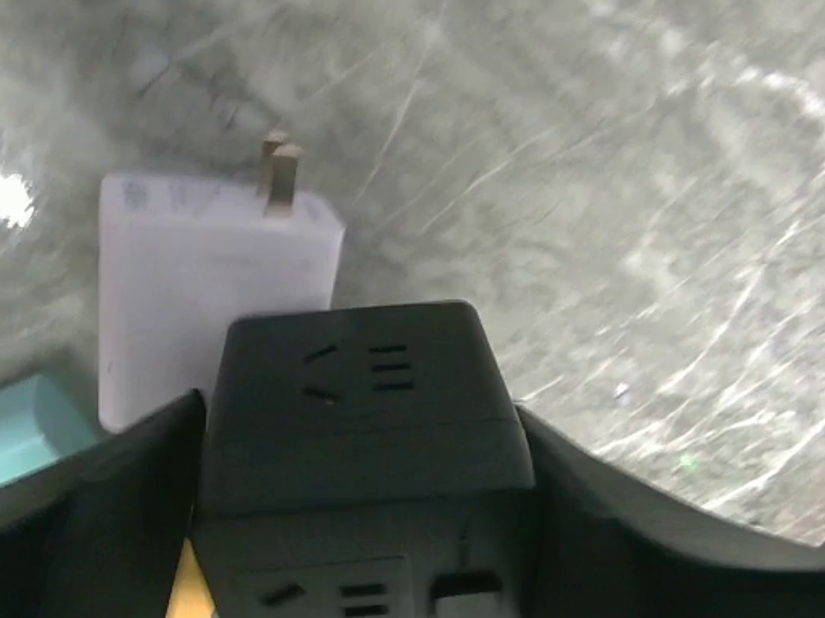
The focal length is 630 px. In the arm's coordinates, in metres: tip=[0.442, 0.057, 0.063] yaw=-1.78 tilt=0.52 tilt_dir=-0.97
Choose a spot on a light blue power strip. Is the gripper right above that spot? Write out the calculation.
Light blue power strip: at (12, 432)
Where the gripper would land: (350, 413)
Gap right in the image ≈ -0.077 m
Gap up in the image ≈ -0.006 m
Image right, in the arm's axes = (cos(yaw), sin(yaw)) = (cos(-1.78), sin(-1.78)) = (-0.208, -0.978)
Image up, in the arm's axes = (-sin(yaw), cos(yaw)) = (0.978, -0.208)
Move = gap right × image right + gap up × image up = -0.077 × (-0.208, -0.978) + (-0.006) × (0.978, -0.208) = (0.010, 0.077) m
New position = tip + move = (0.442, 0.057) + (0.010, 0.077) = (0.452, 0.134) m
Length of the move = √(0.010² + 0.077²) = 0.078 m
Lined up (within 0.02 m)? 0.078 ≥ 0.02, so no
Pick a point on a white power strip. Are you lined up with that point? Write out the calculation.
White power strip: at (201, 255)
Where the gripper would land: (350, 413)
Gap right in the image ≈ -0.028 m
Gap up in the image ≈ 0.038 m
Image right, in the arm's axes = (cos(yaw), sin(yaw)) = (cos(-1.78), sin(-1.78)) = (-0.208, -0.978)
Image up, in the arm's axes = (-sin(yaw), cos(yaw)) = (0.978, -0.208)
Move = gap right × image right + gap up × image up = -0.028 × (-0.208, -0.978) + 0.038 × (0.978, -0.208) = (0.043, 0.019) m
New position = tip + move = (0.442, 0.057) + (0.043, 0.019) = (0.485, 0.076) m
Length of the move = √(0.043² + 0.019²) = 0.047 m
Lined up (within 0.02 m)? 0.047 ≥ 0.02, so no
